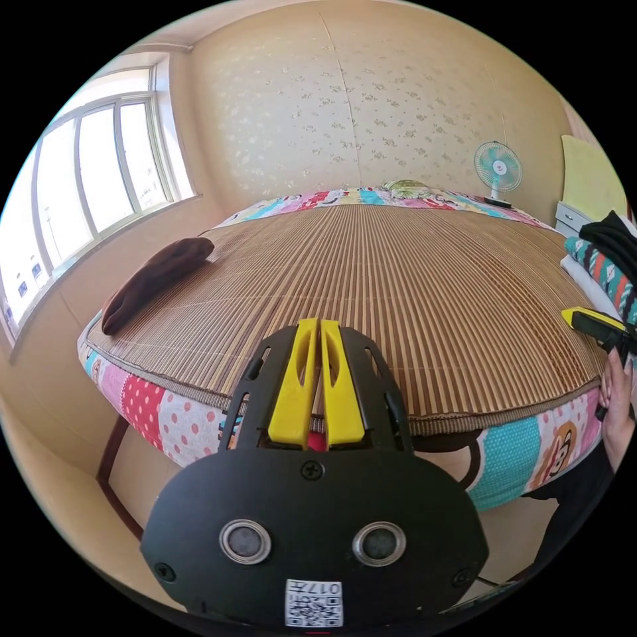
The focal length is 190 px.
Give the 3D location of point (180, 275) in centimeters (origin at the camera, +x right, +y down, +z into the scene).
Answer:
(-49.2, -17.8, 53.6)

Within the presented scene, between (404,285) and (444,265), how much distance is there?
143mm

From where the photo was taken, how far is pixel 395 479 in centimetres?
4.3

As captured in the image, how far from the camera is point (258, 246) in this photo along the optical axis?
1.959 feet

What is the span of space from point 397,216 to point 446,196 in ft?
3.308

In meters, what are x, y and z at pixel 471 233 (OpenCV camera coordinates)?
(0.529, -0.325, 0.482)

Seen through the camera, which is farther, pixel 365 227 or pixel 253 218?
pixel 253 218

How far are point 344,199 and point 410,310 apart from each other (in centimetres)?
115.6

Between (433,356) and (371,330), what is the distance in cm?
8.4

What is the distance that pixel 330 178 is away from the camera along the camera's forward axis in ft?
4.997

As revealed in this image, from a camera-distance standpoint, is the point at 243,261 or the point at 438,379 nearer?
the point at 438,379

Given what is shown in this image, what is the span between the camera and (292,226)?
27.87 inches

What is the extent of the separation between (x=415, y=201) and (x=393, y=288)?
3.662 ft

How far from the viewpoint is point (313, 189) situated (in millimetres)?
1630

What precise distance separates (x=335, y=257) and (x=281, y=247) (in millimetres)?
198

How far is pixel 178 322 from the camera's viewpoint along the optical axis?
1.072 ft

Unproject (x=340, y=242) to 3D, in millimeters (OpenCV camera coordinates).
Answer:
(54, -229, 486)

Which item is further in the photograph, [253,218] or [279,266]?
[253,218]

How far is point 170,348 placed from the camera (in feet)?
0.869

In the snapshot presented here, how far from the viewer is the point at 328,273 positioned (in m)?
0.364

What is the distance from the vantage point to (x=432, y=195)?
105.8 cm

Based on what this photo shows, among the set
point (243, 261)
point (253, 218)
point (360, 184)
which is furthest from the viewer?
point (360, 184)

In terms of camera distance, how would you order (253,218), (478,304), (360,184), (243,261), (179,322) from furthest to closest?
(360,184), (253,218), (243,261), (179,322), (478,304)
